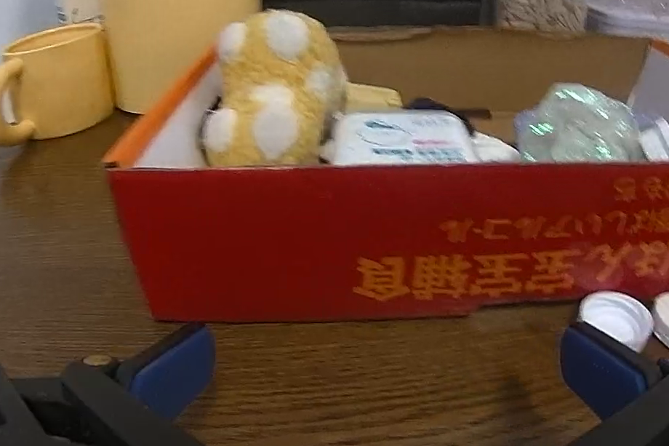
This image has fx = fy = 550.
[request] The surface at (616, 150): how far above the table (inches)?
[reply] 2.2
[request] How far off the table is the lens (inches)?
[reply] 5.8
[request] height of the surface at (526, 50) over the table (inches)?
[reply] 2.2
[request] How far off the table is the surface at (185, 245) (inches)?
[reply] 1.7
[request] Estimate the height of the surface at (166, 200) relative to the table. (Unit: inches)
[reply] 2.4
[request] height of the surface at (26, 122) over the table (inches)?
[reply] 0.8
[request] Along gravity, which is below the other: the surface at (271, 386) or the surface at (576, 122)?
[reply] surface at (271, 386)
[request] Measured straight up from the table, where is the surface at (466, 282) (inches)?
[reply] 0.9
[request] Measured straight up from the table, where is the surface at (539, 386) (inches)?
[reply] 0.0
